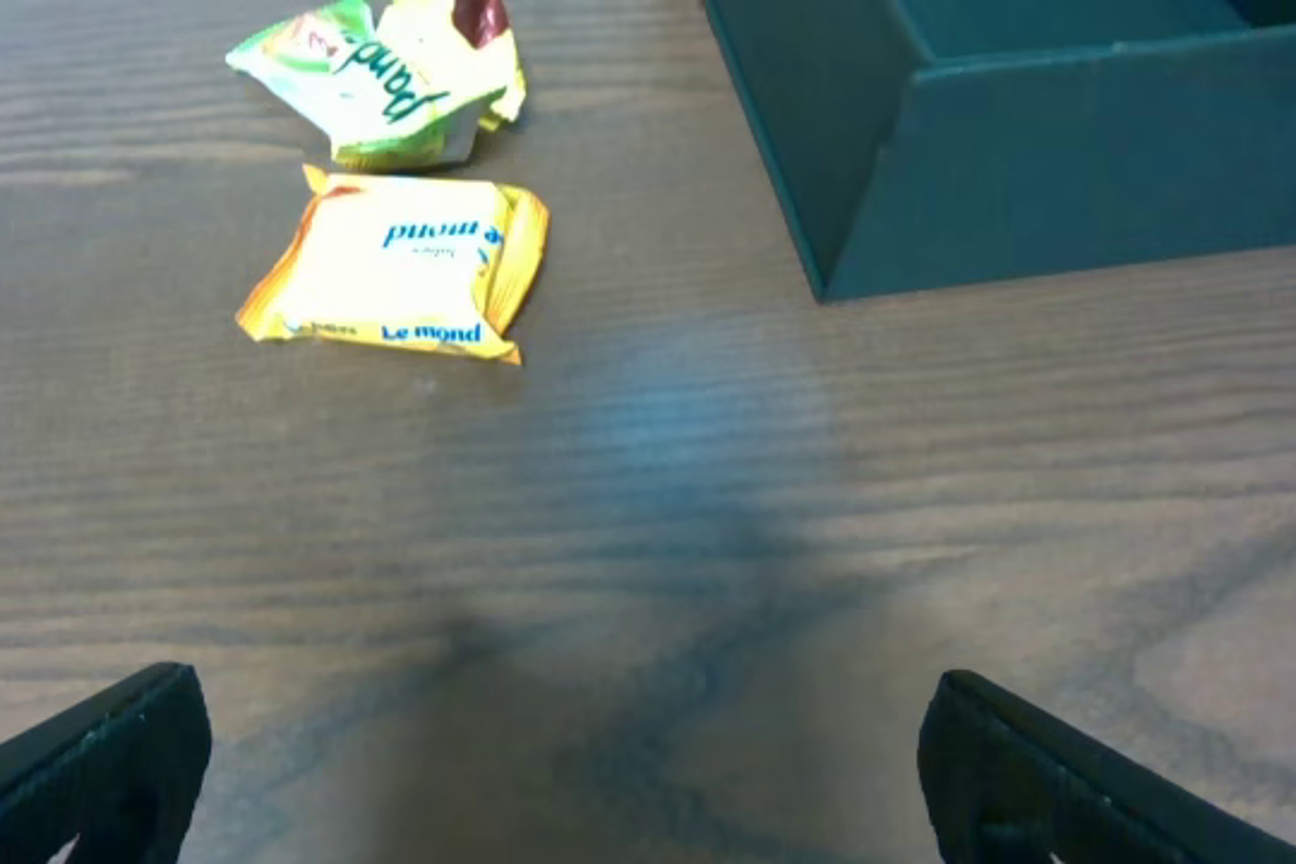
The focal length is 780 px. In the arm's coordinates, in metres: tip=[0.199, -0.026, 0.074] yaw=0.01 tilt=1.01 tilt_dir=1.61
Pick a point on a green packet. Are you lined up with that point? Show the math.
Green packet: at (394, 106)
Spot straight below the gripper: (565, 795)
Error right in the picture ≈ -0.052 m
Error up in the picture ≈ 0.187 m
Picture right, in the arm's axes = (cos(yaw), sin(yaw)) = (cos(0.01), sin(0.01)) = (1.000, 0.010)
Picture up, in the arm's axes = (-sin(yaw), cos(yaw)) = (-0.010, 1.000)
Move = error right × picture right + error up × picture up = -0.052 × (1.000, 0.010) + 0.187 × (-0.010, 1.000) = (-0.054, 0.186) m
Target = tip + move = (0.199, -0.026) + (-0.054, 0.186) = (0.145, 0.160) m
Distance to move = √((-0.054)² + 0.186²) = 0.194 m
Lined up (within 0.02 m)? 0.194 ≥ 0.02, so no
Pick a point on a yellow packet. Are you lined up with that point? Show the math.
Yellow packet: at (404, 267)
Spot straight below the gripper: (565, 795)
Error right in the picture ≈ -0.046 m
Error up in the picture ≈ 0.130 m
Picture right, in the arm's axes = (cos(yaw), sin(yaw)) = (cos(0.01), sin(0.01)) = (1.000, 0.010)
Picture up, in the arm's axes = (-sin(yaw), cos(yaw)) = (-0.010, 1.000)
Move = error right × picture right + error up × picture up = -0.046 × (1.000, 0.010) + 0.130 × (-0.010, 1.000) = (-0.047, 0.130) m
Target = tip + move = (0.199, -0.026) + (-0.047, 0.130) = (0.152, 0.104) m
Distance to move = √((-0.047)² + 0.130²) = 0.138 m
Lined up (within 0.02 m)? 0.138 ≥ 0.02, so no
